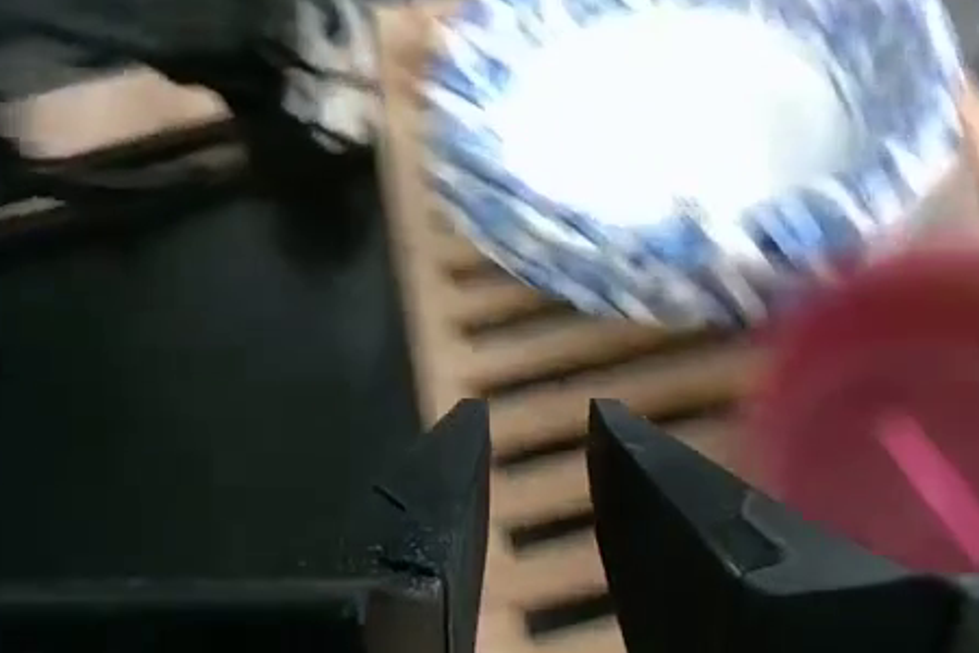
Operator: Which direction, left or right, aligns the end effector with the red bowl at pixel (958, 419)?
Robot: right
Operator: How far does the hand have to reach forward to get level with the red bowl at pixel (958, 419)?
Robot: around 8.1 centimetres
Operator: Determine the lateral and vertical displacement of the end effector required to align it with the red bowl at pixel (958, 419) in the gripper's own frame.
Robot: right: 12.3 centimetres, down: 4.0 centimetres
